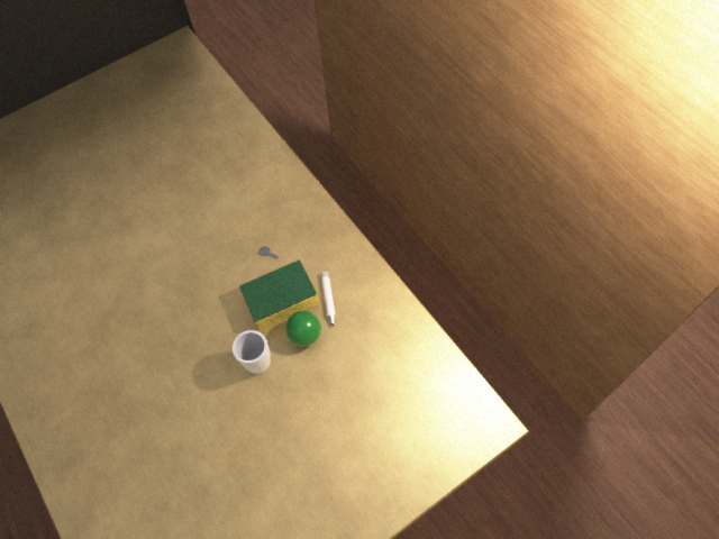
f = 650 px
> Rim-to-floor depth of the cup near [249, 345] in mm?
64 millimetres
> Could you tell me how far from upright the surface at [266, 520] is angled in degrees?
90 deg
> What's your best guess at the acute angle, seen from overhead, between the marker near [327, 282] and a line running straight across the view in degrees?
80 deg
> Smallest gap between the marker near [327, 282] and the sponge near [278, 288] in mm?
11 millimetres
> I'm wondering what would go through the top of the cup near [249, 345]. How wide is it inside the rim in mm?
45 millimetres
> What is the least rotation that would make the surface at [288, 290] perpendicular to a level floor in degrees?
90 deg
